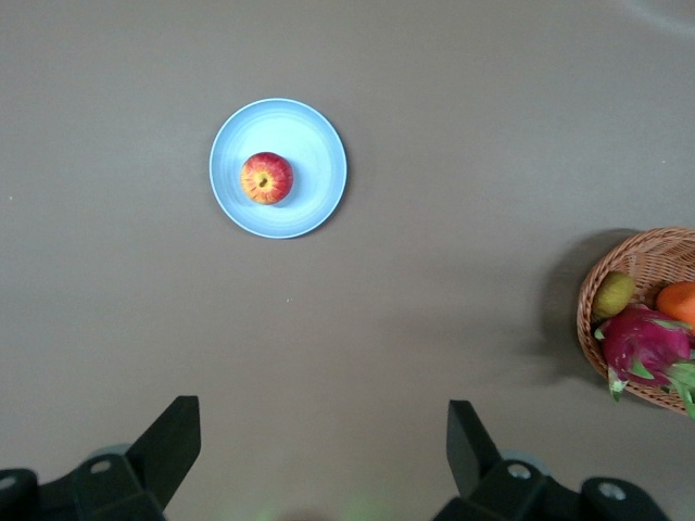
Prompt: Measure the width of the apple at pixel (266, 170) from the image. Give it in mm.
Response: ~70 mm

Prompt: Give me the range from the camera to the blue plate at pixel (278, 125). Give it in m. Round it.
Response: ~0.61 m

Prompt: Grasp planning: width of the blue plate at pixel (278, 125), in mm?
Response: ~197 mm

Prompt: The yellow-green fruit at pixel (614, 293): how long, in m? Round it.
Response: ~0.07 m

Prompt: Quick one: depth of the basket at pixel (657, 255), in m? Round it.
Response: ~0.61 m

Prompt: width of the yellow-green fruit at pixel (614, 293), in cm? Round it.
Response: ~5 cm

